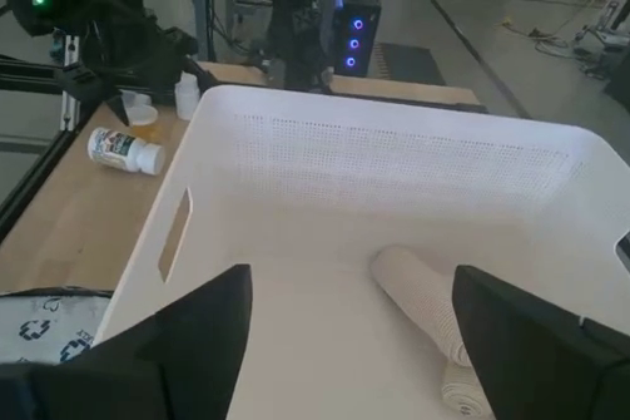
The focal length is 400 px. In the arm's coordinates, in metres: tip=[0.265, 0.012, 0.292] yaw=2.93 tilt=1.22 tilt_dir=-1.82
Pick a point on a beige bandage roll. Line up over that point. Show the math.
Beige bandage roll: pixel (421, 291)
Going straight down, the gripper lands: below the picture
Error right in the picture ≈ 0.142 m
Error up in the picture ≈ 0.226 m
Picture right, in the arm's axes = (cos(yaw), sin(yaw)) = (cos(2.93), sin(2.93)) = (-0.978, 0.210)
Picture up, in the arm's axes = (-sin(yaw), cos(yaw)) = (-0.210, -0.978)
Move = error right × picture right + error up × picture up = 0.142 × (-0.978, 0.210) + 0.226 × (-0.210, -0.978) = (-0.186, -0.191) m
Target = tip + move = (0.265, 0.012) + (-0.186, -0.191) = (0.079, -0.179) m
Length of the move = √((-0.186)² + (-0.191)²) = 0.267 m
Lined up already (within 0.02 m)? 0.267 ≥ 0.02, so no
